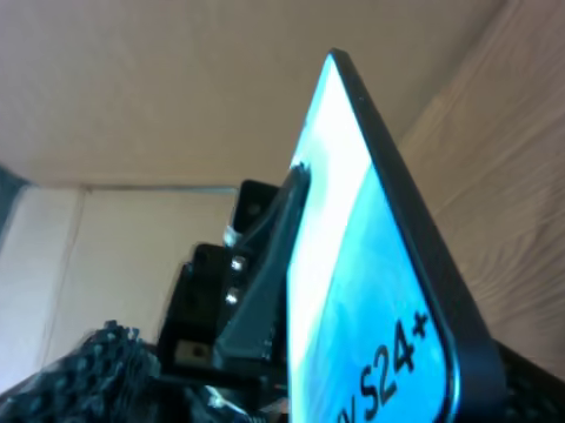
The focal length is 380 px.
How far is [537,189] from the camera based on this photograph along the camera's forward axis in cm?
37.4

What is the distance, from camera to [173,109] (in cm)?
63.8

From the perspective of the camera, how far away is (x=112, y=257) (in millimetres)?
908

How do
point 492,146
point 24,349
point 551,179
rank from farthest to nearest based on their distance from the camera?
point 24,349
point 492,146
point 551,179

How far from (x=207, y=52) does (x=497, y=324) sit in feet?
1.629

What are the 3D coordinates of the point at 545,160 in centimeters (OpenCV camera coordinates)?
(26.4, -5.1, 36.4)

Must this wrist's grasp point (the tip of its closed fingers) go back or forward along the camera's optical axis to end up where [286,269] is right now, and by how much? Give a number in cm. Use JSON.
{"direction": "forward", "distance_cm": 6.1}

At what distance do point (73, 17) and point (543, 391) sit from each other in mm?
558

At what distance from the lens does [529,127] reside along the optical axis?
0.385 m

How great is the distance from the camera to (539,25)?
37.1 centimetres

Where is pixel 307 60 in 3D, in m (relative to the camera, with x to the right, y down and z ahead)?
(0.035, -0.203, 0.511)

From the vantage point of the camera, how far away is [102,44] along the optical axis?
1.645 ft

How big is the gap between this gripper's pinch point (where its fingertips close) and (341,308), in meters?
0.014

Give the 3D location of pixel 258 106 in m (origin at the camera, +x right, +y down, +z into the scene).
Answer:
(-0.038, -0.171, 0.623)

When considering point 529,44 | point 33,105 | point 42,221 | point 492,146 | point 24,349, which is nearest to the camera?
point 529,44

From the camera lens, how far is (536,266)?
0.375 metres

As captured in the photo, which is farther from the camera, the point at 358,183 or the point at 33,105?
the point at 33,105

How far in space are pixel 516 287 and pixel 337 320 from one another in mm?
391

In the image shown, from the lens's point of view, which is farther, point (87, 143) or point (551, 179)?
point (87, 143)

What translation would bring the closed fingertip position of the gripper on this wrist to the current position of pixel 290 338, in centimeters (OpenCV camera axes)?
(-0.3, 1.5, 5.5)

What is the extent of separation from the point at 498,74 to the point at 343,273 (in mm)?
445

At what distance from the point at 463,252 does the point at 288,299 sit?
41.5cm

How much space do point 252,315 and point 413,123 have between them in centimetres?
56.7

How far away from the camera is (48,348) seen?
82.5cm

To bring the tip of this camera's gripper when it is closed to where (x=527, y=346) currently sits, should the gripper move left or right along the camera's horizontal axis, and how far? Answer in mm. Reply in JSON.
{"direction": "right", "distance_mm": 254}

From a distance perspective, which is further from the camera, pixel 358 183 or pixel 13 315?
pixel 13 315

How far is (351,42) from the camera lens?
0.478 meters
